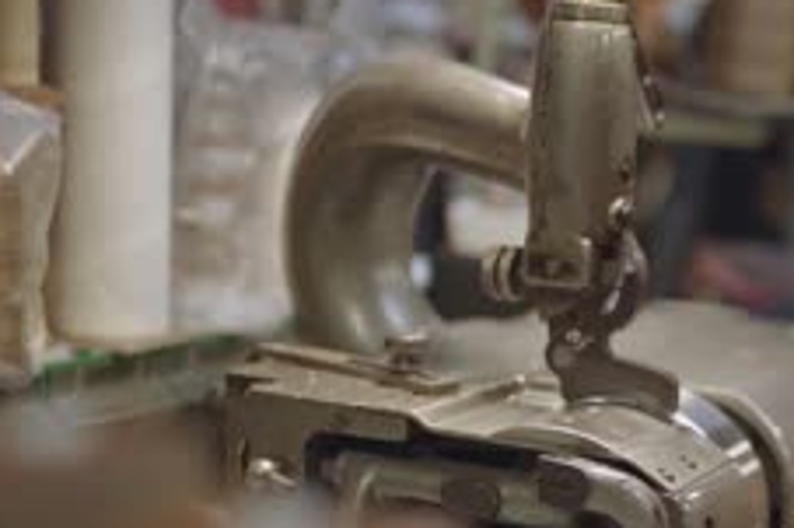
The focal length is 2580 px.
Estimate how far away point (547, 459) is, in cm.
138.1
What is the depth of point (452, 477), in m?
1.411
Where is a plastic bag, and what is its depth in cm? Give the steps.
Pixel: (15, 232)
Opposite edges: (12, 386), (19, 99)
Size in the image = sqrt((19 - 12)^2 + (386 - 99)^2) = 287 px
Real size ≈ 17.0 cm
Distance from the camera = focal length * real size / size in the image = 2580 * 17.0 / 287 = 152.8 cm
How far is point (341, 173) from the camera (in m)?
1.584
